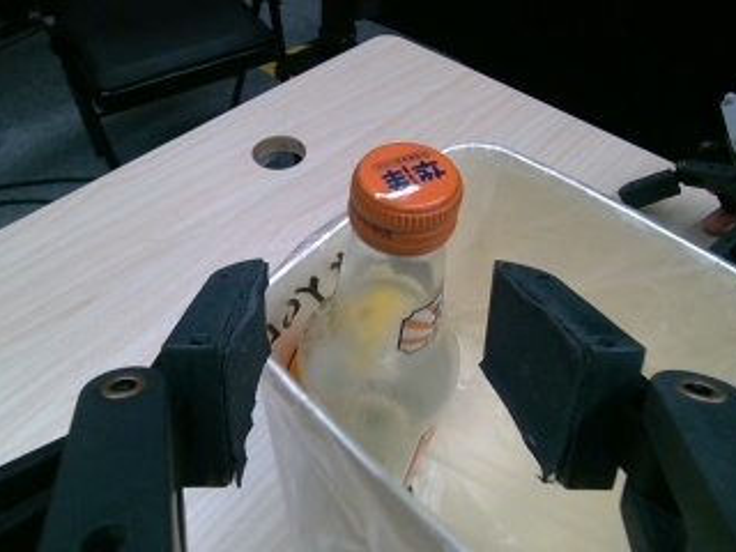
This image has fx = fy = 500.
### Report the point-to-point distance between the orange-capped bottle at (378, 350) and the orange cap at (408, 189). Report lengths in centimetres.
5.6 cm

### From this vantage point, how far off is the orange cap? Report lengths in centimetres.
11.8 cm

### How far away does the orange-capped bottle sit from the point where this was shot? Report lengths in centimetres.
15.3 cm

